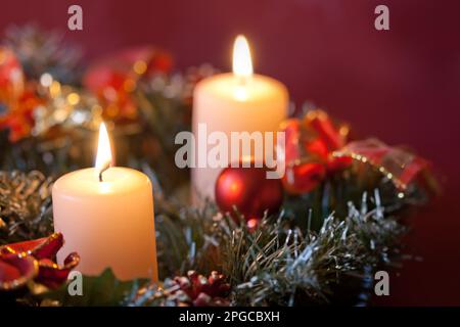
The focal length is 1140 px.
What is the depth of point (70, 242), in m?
0.627
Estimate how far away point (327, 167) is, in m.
0.723
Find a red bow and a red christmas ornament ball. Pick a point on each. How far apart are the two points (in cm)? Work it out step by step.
Red bow: at (336, 153), depth ≈ 69.9 cm
Red christmas ornament ball: at (247, 192), depth ≈ 67.7 cm
Offset across the image ≈ 5.9 cm
Depth offset = 69.9 - 67.7 = 2.2 cm
Distance = √(offset across the image² + depth offset²) = √(5.9² + 2.2²) = 6.3 cm
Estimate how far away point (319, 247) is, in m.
0.613
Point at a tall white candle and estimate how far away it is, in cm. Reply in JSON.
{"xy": [234, 109], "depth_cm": 75.3}
